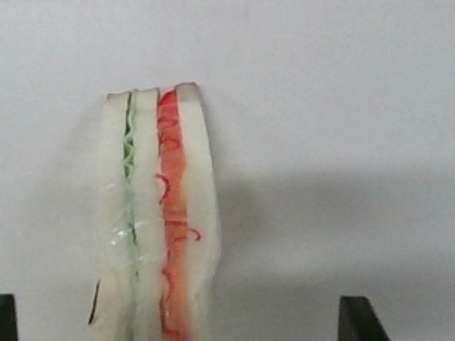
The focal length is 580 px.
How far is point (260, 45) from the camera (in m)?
0.293
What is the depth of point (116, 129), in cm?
26.0
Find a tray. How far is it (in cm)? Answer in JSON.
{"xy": [369, 101], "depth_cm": 30.0}
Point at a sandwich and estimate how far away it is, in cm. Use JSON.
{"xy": [154, 257], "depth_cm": 22.3}
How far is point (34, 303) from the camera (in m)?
0.290
